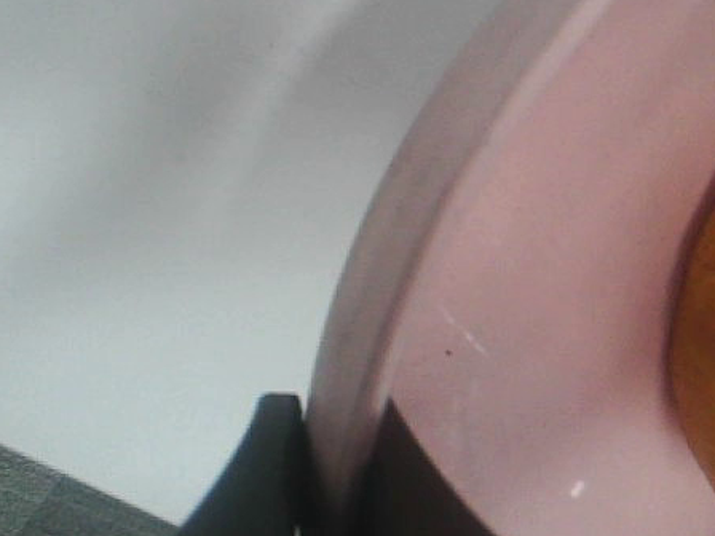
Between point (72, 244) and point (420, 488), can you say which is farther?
point (72, 244)

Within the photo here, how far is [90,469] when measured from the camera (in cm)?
22.5

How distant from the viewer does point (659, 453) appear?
0.499 feet

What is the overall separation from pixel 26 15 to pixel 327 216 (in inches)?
3.84

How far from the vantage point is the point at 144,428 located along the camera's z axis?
22.8cm

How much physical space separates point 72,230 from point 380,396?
132mm

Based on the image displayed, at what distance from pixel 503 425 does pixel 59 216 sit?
12.3cm

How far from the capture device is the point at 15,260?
193 mm

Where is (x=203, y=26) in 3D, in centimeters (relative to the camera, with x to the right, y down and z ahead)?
(-3.8, -6.0, 19.5)

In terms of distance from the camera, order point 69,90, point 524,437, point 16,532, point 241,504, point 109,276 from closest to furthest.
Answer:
point 241,504 → point 524,437 → point 69,90 → point 109,276 → point 16,532

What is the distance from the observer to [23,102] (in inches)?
7.13

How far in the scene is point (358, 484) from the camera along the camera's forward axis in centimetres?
9.3

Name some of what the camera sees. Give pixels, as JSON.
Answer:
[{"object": "round pink plate", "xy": [556, 291]}]

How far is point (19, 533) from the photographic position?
1.046 metres

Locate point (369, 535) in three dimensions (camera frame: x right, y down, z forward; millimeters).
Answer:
(1, 28, 85)

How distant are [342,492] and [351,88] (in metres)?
0.145

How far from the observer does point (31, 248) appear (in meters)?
0.194

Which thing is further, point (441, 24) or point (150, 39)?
point (441, 24)
